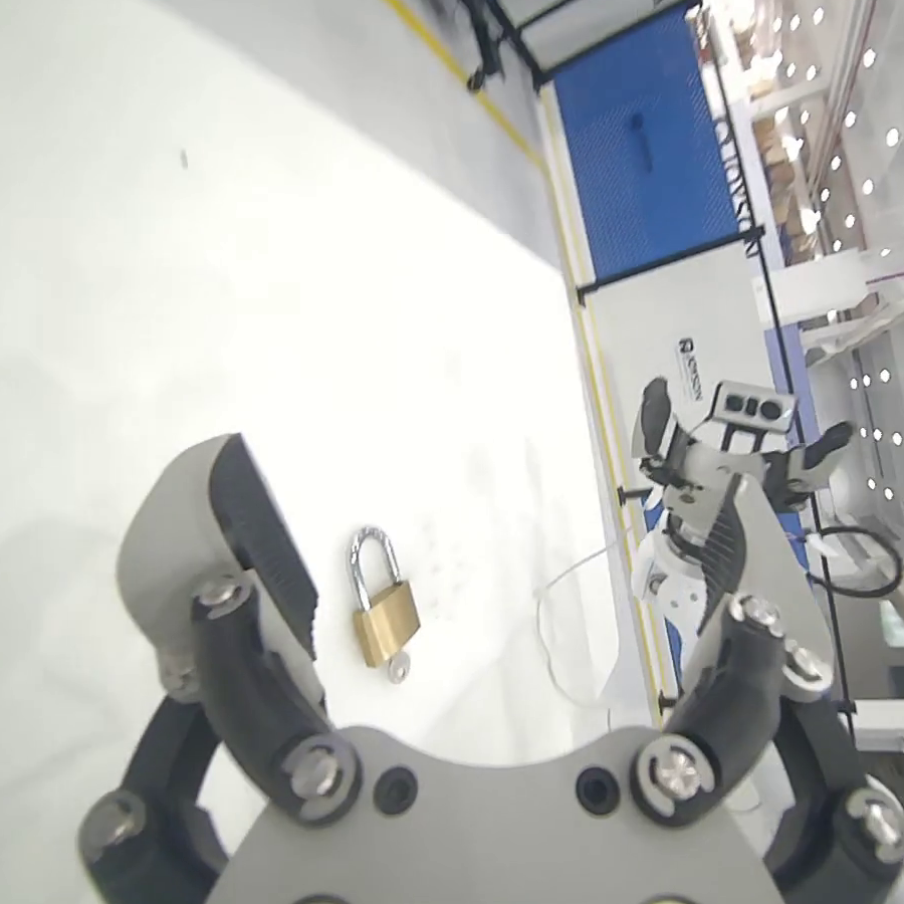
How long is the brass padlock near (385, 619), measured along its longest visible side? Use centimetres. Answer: Estimated 10.1 centimetres.
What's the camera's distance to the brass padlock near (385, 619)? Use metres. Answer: Looks like 0.282 metres.
